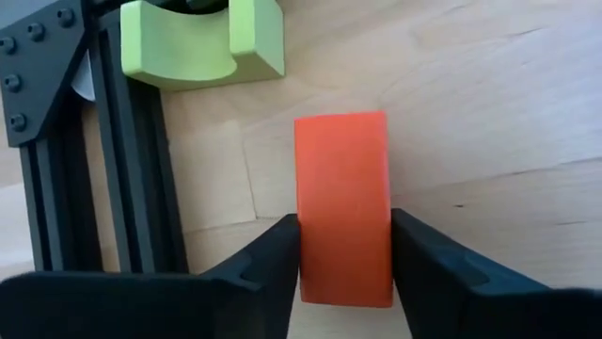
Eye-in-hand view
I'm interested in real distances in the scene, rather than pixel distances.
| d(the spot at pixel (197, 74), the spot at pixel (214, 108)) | 20 millimeters. |
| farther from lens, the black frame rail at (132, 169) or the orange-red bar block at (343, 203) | The black frame rail. |
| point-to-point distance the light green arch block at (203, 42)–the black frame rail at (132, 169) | 66 millimeters. |
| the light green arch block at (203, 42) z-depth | 133 millimeters. |
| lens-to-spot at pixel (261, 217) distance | 143 millimeters. |
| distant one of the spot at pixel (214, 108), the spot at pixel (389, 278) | The spot at pixel (214, 108). |
